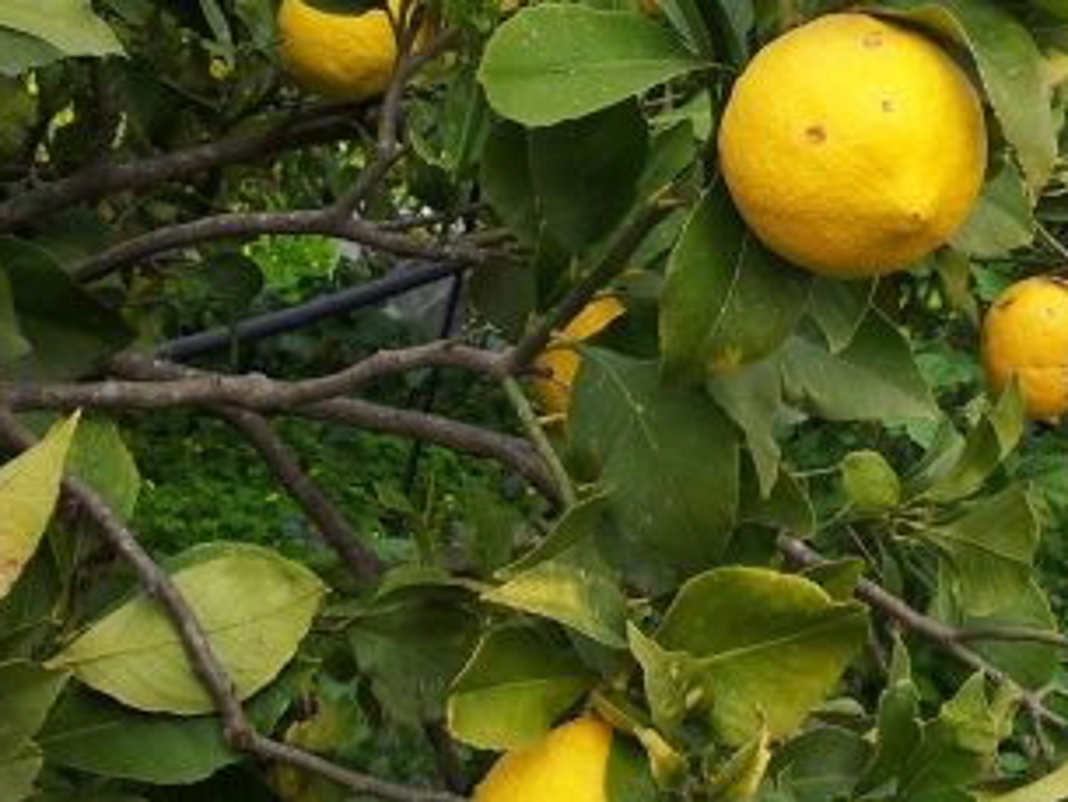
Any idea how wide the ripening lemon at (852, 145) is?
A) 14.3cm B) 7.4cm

B

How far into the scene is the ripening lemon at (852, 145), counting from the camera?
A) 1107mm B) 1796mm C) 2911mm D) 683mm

D

